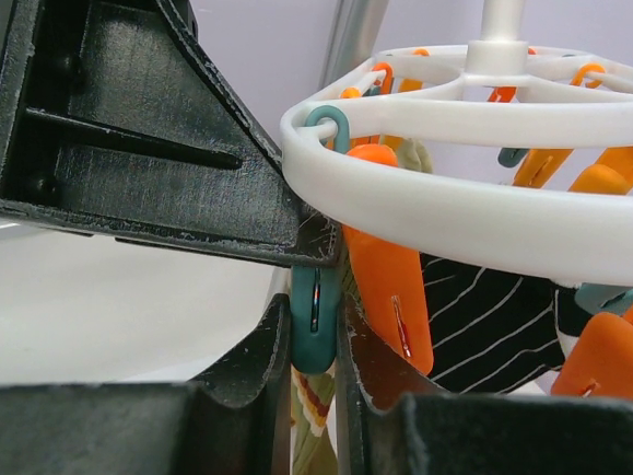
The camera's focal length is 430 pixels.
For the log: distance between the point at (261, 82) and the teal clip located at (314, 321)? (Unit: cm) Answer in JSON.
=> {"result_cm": 66.4}
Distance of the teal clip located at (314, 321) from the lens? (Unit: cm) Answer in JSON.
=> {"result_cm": 12.3}
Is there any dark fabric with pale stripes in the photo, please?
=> Yes, there is dark fabric with pale stripes in view.
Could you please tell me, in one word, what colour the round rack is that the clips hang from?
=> White
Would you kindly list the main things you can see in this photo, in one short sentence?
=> I can see a round hanging rack, several colourful clips, some hanging fabric and parts of a black gripper.
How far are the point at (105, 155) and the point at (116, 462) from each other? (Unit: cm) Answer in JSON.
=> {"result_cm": 9.4}
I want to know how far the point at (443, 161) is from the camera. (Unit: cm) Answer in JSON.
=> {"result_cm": 64.2}
